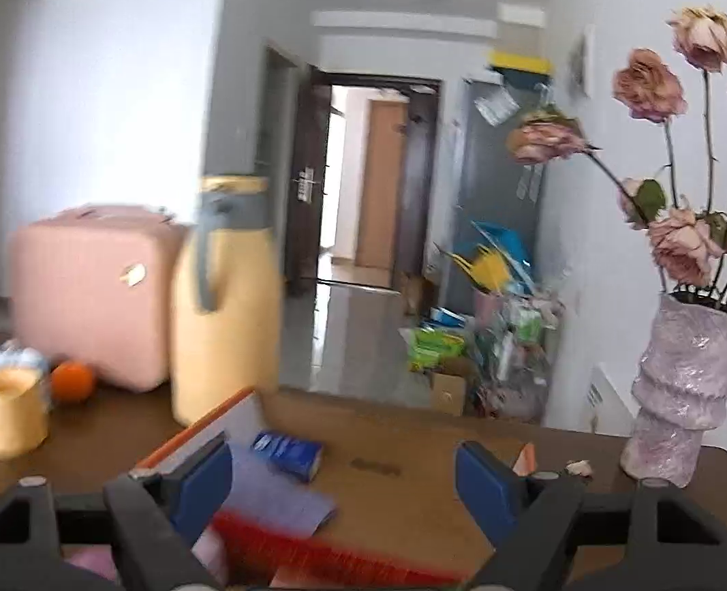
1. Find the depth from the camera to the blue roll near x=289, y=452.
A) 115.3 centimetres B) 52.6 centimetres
B
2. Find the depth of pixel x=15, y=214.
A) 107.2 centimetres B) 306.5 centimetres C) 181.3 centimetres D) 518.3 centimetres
B
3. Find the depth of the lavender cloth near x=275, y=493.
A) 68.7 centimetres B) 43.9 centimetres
B
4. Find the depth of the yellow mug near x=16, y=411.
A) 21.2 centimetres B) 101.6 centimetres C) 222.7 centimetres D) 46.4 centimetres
D
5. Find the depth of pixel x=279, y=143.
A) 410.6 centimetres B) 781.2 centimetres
A
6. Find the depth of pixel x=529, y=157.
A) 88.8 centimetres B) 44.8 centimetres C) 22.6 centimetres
B
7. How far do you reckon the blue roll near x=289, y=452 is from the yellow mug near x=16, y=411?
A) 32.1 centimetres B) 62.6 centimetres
A
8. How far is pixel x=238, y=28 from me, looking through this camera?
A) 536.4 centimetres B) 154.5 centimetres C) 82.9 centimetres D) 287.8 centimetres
D
